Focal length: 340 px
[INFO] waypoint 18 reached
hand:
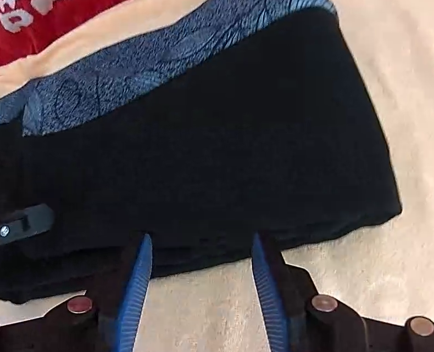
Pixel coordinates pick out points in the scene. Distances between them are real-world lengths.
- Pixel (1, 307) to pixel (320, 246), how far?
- 32.7 cm.
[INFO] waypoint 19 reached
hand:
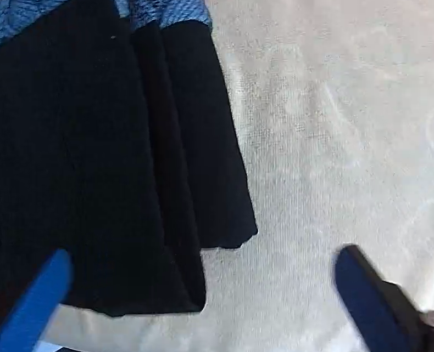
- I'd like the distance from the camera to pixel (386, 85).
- 17.7 cm.
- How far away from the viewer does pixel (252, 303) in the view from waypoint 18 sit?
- 17.9 cm.
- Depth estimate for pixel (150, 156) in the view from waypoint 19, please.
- 14.6 cm.
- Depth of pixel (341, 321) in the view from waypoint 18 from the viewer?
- 7.2 cm.
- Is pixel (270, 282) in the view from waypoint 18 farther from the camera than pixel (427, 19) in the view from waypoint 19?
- No.
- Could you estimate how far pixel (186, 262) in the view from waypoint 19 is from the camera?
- 14.9 cm.
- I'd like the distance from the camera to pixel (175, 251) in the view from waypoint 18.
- 19.0 cm.
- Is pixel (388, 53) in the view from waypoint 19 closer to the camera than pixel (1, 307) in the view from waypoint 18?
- Yes.
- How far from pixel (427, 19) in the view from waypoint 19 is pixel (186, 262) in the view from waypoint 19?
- 20.3 cm.
